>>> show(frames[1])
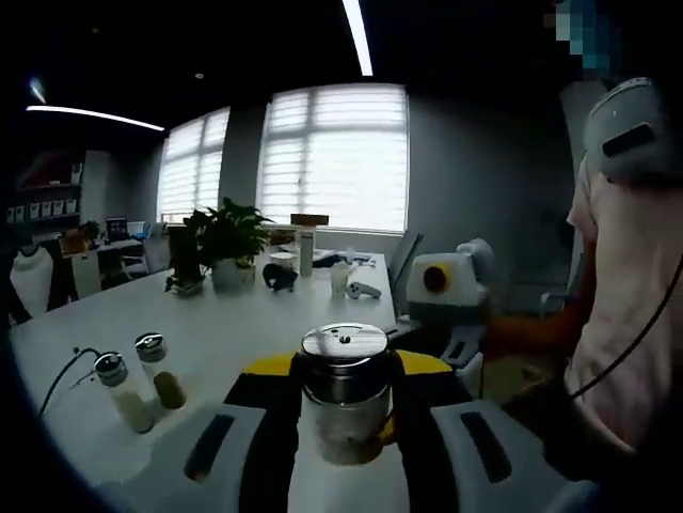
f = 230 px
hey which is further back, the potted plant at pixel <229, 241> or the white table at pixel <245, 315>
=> the potted plant
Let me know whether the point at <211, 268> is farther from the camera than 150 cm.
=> no
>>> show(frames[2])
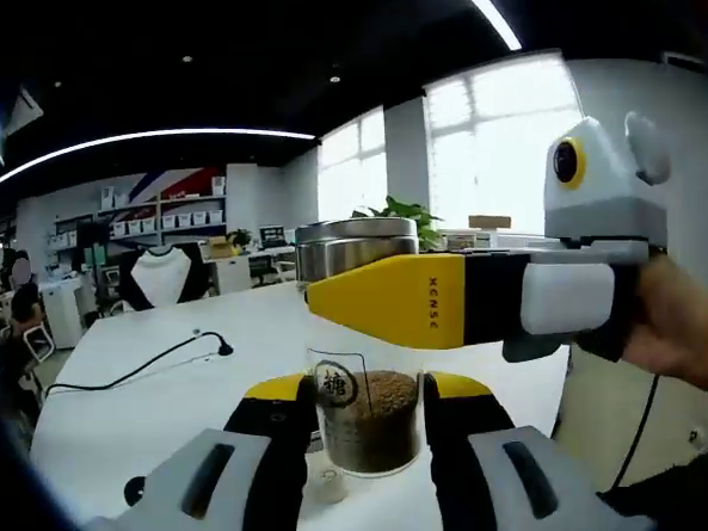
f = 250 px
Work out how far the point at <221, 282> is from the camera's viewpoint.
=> approximately 253.2 cm
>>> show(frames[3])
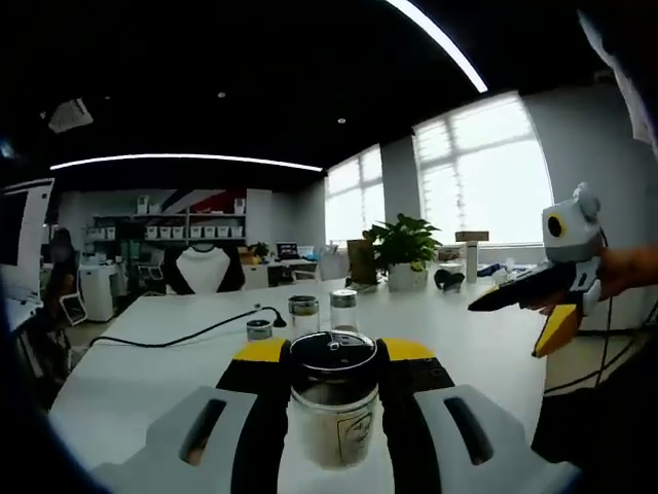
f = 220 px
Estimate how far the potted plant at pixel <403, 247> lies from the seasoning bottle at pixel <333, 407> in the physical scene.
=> approximately 94.2 cm
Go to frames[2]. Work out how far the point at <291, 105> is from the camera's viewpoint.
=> approximately 308.0 cm
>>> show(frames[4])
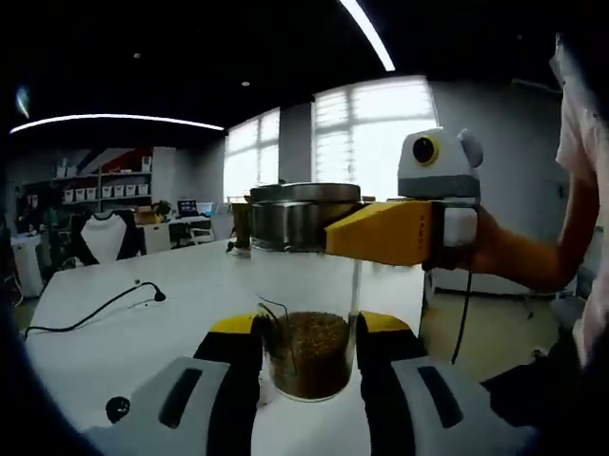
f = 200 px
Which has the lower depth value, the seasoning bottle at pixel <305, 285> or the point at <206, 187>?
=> the seasoning bottle at pixel <305, 285>
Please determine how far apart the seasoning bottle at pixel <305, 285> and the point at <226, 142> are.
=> approximately 470.0 cm
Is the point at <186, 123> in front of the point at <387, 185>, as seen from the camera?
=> no
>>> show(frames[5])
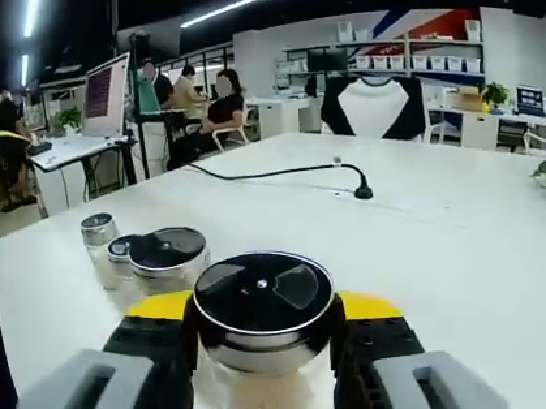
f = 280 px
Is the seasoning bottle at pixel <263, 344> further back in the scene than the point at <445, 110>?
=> no
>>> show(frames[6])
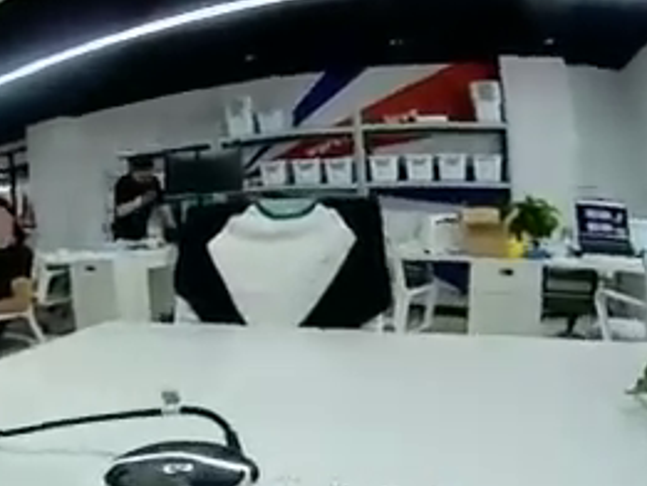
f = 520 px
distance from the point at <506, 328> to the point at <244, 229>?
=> approximately 183.5 cm
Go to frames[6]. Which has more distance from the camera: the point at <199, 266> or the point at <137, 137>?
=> the point at <137, 137>
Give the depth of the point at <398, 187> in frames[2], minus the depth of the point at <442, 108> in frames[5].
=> 71.1 cm
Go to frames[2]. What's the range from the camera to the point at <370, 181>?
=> approximately 330.2 cm
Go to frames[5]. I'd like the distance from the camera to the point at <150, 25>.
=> approximately 160.2 cm
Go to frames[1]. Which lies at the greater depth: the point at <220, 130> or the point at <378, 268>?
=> the point at <220, 130>
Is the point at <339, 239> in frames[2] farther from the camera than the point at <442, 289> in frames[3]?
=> no
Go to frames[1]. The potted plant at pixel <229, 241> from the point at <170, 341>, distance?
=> approximately 48.5 cm
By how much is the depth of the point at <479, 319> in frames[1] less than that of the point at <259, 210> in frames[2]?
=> 472.8 cm
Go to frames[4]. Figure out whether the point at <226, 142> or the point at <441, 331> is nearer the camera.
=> the point at <441, 331>
